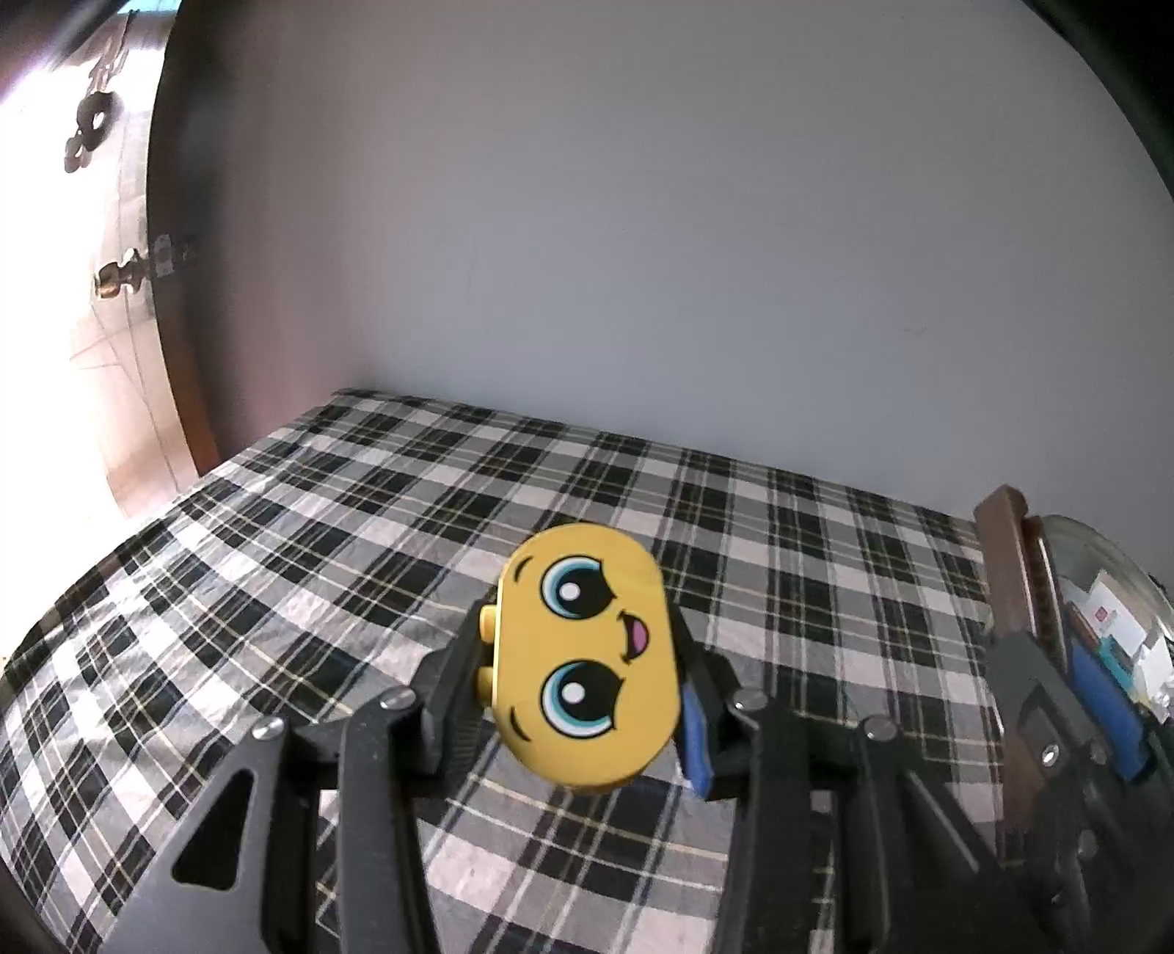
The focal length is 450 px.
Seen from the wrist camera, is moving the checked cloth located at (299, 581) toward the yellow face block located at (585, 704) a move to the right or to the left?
right
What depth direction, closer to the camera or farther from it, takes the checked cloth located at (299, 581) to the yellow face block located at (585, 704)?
closer
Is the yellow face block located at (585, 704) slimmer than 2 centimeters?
nope
